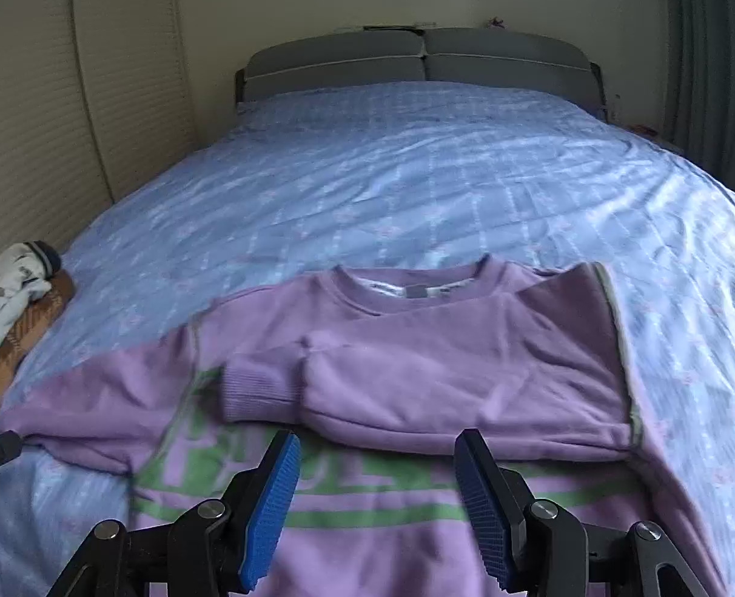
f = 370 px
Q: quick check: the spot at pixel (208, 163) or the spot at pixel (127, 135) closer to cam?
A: The spot at pixel (208, 163)
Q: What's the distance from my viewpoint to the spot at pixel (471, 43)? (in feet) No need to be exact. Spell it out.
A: Five feet
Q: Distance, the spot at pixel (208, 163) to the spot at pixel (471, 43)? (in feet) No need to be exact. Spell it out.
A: Five feet
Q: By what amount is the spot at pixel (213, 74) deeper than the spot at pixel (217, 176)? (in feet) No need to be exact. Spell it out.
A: Four feet
